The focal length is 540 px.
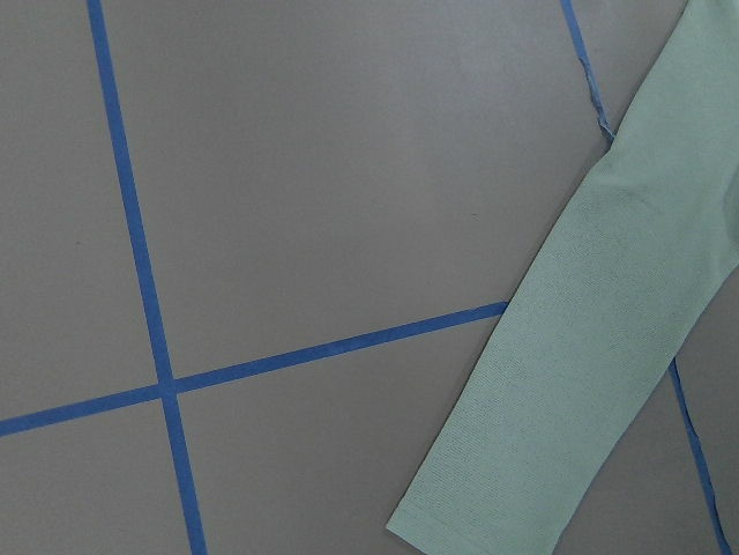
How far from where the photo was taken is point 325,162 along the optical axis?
0.419 metres

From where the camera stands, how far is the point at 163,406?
36.8 cm

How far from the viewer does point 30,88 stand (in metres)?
0.381

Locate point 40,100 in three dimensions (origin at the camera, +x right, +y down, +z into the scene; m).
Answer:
(-0.235, -0.129, 0.382)

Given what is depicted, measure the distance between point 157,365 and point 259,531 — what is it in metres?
0.133

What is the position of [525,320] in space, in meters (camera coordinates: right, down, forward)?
(0.125, 0.032, 0.432)

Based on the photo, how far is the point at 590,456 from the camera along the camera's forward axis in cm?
42.6

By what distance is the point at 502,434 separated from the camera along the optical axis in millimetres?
414

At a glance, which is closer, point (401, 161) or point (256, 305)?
point (256, 305)

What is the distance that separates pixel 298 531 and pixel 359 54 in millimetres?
367

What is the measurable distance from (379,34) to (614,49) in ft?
0.733

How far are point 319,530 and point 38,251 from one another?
0.273 m

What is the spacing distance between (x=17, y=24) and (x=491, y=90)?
1.205 feet

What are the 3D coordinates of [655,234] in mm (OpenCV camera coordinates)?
(249, -41, 470)

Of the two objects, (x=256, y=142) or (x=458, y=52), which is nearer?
(x=256, y=142)

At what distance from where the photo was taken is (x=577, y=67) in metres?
0.482

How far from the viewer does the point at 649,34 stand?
1.656ft

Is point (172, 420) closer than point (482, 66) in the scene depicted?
Yes

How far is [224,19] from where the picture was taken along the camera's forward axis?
1.377 feet

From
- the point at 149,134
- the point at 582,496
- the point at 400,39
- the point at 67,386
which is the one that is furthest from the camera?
the point at 400,39

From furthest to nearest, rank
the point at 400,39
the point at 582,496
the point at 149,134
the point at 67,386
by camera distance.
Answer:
the point at 400,39 > the point at 582,496 > the point at 149,134 > the point at 67,386

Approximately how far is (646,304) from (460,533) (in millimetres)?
244

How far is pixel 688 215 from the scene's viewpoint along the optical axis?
18.87 inches
